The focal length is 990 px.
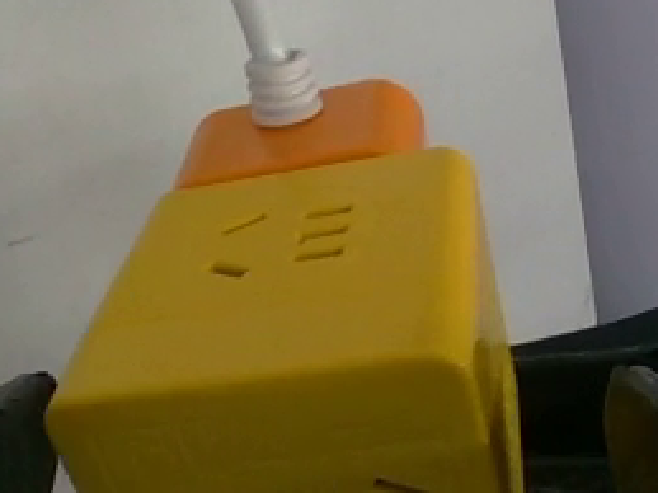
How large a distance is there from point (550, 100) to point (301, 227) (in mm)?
469

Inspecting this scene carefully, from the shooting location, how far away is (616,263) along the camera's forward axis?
688mm

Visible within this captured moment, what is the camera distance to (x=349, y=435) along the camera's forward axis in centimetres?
12.6

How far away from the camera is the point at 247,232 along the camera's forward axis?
15.5cm

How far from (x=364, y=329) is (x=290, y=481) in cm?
2.2

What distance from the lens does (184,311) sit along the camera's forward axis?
0.140m

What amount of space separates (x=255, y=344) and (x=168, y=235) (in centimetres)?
3.7

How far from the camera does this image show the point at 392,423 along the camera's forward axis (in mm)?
125

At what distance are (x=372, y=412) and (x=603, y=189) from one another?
58.6cm

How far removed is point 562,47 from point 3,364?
47.5 cm

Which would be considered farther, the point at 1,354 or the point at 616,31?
the point at 616,31

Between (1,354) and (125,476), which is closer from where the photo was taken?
(125,476)

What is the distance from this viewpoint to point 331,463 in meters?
0.129

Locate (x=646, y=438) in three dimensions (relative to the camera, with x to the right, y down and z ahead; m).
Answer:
(0.041, 0.025, 0.126)

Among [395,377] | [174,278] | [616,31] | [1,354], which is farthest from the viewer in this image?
[616,31]

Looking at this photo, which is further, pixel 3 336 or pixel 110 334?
pixel 3 336

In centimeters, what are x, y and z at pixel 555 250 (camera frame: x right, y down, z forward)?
(13.9, 0.2, 60.0)

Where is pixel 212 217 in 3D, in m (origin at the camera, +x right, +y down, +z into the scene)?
(-0.019, -0.005, 0.162)

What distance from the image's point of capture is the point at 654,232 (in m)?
0.665

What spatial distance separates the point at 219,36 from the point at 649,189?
0.385 m

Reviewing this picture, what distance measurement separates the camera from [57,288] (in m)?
0.320

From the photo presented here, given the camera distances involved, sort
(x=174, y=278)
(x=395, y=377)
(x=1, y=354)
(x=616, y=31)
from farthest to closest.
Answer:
(x=616, y=31)
(x=1, y=354)
(x=174, y=278)
(x=395, y=377)

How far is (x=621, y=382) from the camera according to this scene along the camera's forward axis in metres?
0.138
